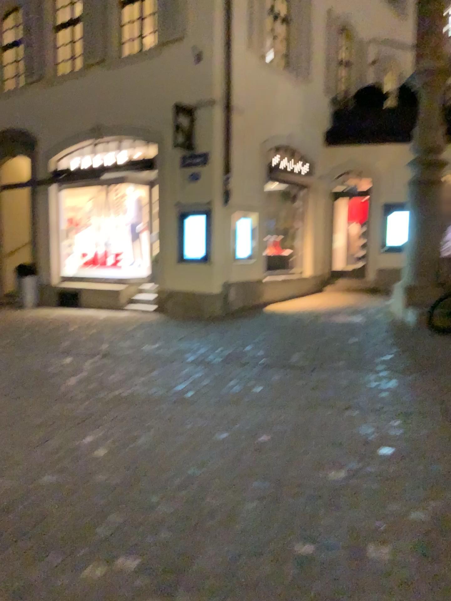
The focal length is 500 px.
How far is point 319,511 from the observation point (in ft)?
8.12

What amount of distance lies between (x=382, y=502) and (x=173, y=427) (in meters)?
1.67

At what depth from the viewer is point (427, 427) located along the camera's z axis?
367cm

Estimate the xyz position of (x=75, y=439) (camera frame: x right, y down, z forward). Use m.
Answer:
(-1.04, 1.01, 3.47)

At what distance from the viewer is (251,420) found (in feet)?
12.8

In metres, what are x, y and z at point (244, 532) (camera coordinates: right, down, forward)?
(0.09, 1.09, 2.29)

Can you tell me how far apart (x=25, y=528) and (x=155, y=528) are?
1.99 feet

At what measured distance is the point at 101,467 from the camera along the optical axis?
2998 mm

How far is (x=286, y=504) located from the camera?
2545 millimetres

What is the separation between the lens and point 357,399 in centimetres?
442

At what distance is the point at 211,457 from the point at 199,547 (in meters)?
0.97

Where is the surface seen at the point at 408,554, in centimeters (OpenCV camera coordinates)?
(79, 111, 213)

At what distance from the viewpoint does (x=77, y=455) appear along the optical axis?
3.18 metres

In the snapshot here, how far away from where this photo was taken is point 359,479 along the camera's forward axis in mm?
2834

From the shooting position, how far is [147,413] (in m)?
4.10
